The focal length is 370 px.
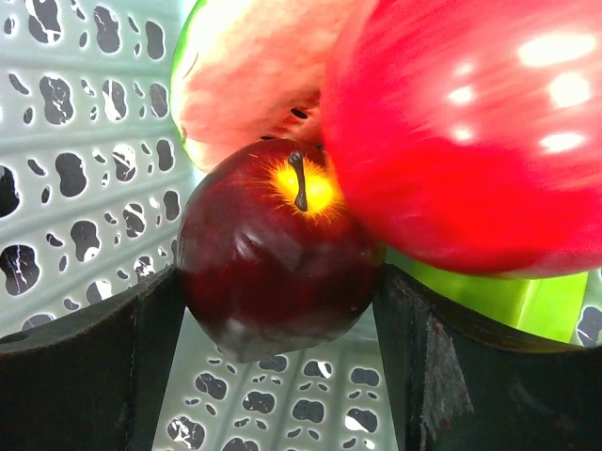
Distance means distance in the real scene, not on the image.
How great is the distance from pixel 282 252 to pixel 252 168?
2.7 centimetres

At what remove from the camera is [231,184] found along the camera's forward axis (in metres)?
0.11

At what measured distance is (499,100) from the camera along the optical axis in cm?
7.0

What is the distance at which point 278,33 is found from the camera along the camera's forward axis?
0.10m

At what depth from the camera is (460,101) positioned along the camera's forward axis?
2.80 inches

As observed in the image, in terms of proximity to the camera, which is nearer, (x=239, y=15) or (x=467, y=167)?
(x=467, y=167)

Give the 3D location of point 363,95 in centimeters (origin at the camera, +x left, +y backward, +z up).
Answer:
(-1.4, -8.1, 2.9)

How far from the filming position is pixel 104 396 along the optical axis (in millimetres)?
78

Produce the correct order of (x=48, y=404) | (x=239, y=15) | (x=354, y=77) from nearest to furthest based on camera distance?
(x=48, y=404) → (x=354, y=77) → (x=239, y=15)

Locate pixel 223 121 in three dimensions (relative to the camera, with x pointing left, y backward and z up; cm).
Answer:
(2.7, -12.8, 3.7)

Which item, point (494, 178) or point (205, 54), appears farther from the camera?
point (205, 54)

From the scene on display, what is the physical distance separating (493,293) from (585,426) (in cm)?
7.9

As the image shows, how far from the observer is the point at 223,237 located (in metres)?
0.11

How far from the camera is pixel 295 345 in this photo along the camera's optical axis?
120 millimetres

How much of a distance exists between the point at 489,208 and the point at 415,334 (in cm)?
3.9

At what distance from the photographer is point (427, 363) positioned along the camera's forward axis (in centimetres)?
9.0

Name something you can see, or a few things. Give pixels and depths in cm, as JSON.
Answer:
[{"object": "dark maroon apple", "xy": [273, 225], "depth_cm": 10.3}, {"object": "large red fruit", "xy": [470, 142], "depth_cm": 7.4}]

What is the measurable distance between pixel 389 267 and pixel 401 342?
0.03 meters
